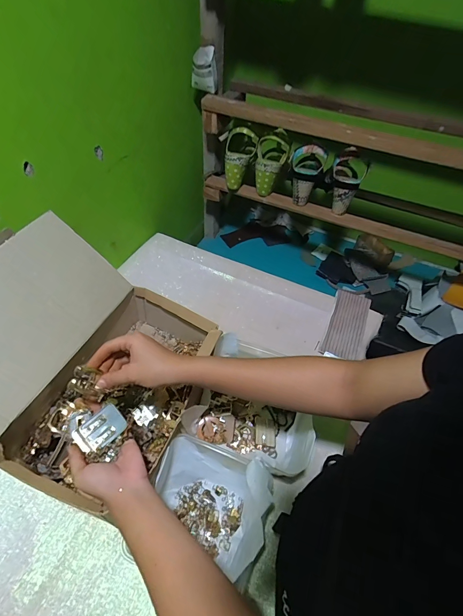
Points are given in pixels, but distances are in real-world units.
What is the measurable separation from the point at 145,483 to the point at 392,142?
0.733m

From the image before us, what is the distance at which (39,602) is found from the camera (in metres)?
0.402

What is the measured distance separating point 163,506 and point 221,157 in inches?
33.27

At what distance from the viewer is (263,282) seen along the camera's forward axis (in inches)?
30.78

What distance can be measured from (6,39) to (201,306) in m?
0.522

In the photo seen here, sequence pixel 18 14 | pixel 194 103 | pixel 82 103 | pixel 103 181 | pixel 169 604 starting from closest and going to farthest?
pixel 169 604 → pixel 18 14 → pixel 82 103 → pixel 103 181 → pixel 194 103

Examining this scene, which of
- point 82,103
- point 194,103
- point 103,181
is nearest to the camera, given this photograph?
point 82,103

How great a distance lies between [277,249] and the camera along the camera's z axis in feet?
3.631

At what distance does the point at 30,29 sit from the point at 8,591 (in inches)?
29.12

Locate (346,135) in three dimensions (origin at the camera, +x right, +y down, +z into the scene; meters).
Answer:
(0.244, -0.368, 0.676)

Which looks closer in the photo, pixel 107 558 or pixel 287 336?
pixel 107 558

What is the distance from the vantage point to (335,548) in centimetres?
39.9

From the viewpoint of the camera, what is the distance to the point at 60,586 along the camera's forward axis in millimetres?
414

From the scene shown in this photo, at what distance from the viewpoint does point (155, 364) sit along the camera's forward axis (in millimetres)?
398

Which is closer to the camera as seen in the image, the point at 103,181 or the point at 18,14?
the point at 18,14

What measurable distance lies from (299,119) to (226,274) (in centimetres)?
37.6

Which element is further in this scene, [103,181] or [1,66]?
[103,181]

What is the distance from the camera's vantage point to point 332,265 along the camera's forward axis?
3.364ft

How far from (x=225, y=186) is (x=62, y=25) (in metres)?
0.479

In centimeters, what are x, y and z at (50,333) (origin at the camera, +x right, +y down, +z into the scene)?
(-28.8, 4.1, 50.4)

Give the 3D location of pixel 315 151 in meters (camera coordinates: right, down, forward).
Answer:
(0.199, -0.373, 0.753)

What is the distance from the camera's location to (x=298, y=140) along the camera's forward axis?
2.479 feet

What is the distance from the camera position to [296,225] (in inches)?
47.08
